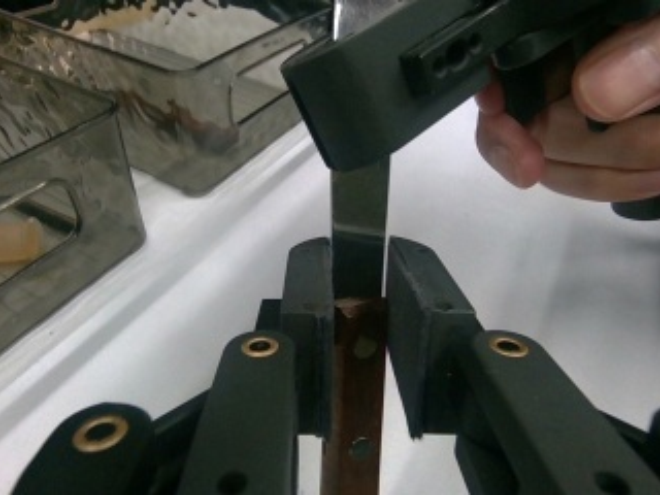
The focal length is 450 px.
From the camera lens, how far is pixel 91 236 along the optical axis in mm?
199

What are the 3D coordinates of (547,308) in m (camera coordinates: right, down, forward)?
(0.111, 0.031, 0.231)

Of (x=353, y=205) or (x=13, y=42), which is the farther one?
(x=13, y=42)

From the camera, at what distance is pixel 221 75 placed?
0.768 feet

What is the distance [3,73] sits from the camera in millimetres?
212

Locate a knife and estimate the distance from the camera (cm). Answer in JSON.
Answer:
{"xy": [359, 221], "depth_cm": 10.0}

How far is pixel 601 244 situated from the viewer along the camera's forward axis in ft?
0.890

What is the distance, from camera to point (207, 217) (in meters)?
0.254

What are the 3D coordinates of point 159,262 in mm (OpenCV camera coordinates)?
(-87, 8, 226)

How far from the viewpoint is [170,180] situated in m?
0.265

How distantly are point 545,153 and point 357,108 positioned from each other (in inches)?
3.54

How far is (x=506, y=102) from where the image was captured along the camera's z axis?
15.2 centimetres

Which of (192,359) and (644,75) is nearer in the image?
(644,75)

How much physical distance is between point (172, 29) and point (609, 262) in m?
0.402

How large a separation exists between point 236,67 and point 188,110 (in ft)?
0.130

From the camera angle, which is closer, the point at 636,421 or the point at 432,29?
the point at 432,29

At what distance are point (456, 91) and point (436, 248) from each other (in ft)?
0.483

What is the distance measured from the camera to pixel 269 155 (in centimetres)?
30.3
